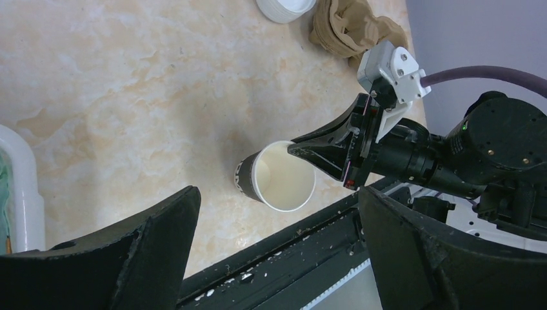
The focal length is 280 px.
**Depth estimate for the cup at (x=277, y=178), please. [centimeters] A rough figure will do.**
41 centimeters

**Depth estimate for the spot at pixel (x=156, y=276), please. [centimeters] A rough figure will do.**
10 centimeters

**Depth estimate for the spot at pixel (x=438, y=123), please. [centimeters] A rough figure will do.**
79 centimeters

